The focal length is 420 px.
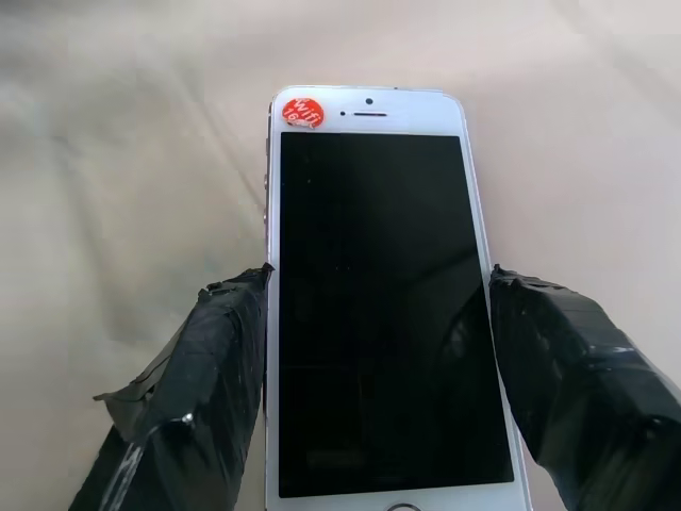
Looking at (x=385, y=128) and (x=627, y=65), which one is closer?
(x=385, y=128)

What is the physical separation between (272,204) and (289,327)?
34 mm

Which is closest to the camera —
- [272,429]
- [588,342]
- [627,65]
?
[588,342]

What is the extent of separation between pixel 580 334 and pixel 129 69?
6.78 inches

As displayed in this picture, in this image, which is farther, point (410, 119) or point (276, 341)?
point (410, 119)

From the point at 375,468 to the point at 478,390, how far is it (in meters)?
0.028

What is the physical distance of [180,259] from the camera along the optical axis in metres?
0.124

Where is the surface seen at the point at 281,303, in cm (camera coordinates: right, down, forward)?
(-1.3, 1.2, 10.1)

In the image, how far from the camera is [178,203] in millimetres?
133

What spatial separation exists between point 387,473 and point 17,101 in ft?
0.573

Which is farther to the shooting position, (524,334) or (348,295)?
(348,295)

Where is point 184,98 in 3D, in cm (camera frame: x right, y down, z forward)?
(-5.5, -5.7, 15.3)

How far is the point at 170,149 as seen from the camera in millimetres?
142

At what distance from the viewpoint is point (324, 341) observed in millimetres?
97

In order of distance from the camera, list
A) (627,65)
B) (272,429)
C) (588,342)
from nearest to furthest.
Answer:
(588,342), (272,429), (627,65)

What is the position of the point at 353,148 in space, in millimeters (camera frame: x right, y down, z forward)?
(5, -31, 122)

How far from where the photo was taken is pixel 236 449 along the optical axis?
6.9 cm

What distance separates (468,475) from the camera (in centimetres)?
8.8

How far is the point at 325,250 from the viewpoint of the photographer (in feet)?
0.352

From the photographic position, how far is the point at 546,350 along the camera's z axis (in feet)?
0.228

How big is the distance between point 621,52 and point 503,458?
16.7 cm

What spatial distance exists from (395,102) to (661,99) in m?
0.106

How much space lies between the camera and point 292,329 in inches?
3.87
